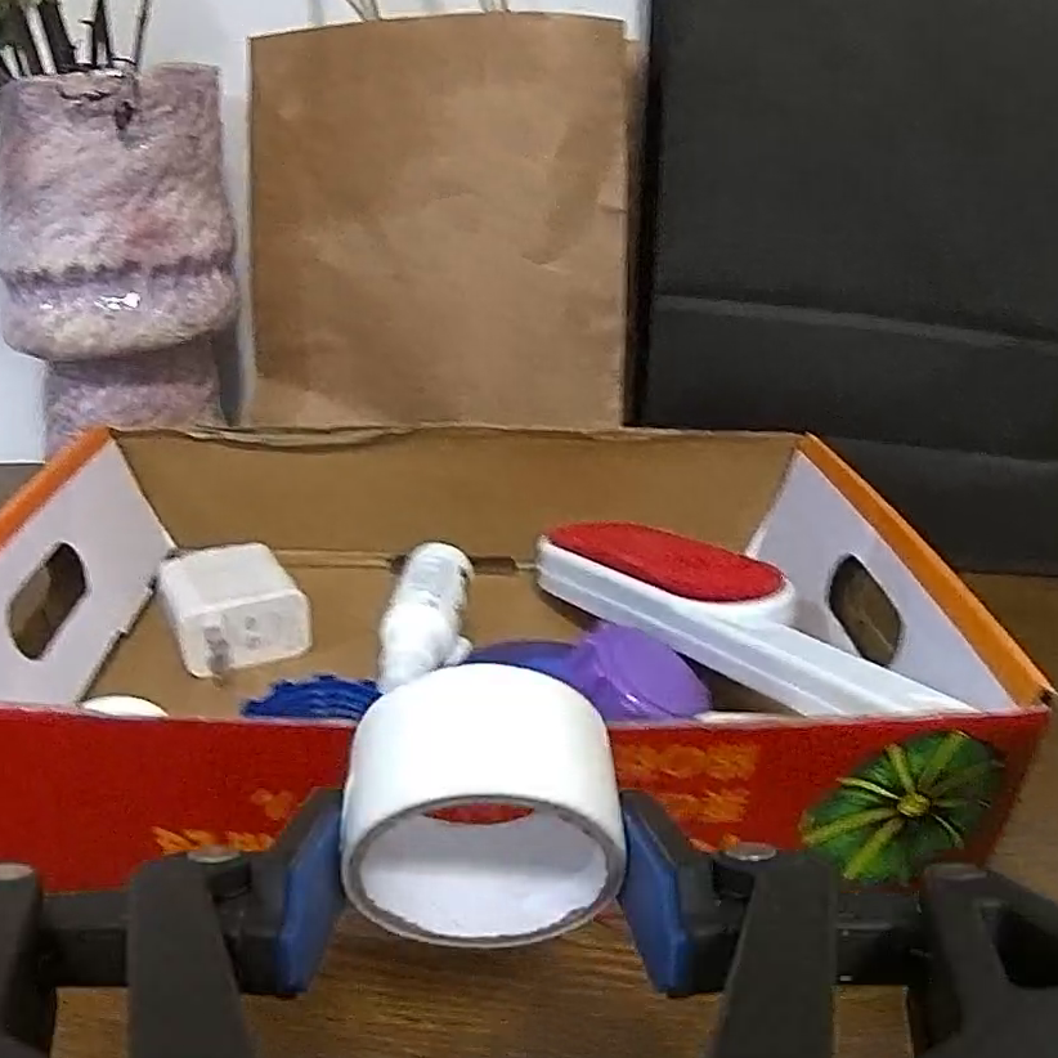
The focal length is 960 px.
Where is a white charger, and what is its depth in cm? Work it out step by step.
Pixel: (236, 608)
Endpoints: (169, 623), (298, 589)
Apparent span = sqrt((298 - 169)^2 + (623 - 589)^2) = 133 px
Physical span ≈ 5.1 cm
Depth = focal length * physical span / apparent span = 960 * 5.1 / 133 = 36.8 cm
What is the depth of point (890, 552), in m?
0.329
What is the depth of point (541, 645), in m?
0.348
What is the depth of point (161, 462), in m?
0.426
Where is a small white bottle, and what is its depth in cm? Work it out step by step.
Pixel: (422, 619)
Endpoints: (383, 616), (460, 619)
Apparent span = sqrt((460 - 383)^2 + (619 - 616)^2) = 77 px
Physical span ≈ 2.9 cm
Depth = focal length * physical span / apparent span = 960 * 2.9 / 77 = 36.2 cm
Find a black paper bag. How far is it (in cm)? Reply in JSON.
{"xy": [893, 155], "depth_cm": 39.1}
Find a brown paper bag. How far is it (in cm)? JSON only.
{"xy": [436, 166], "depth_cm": 45.6}
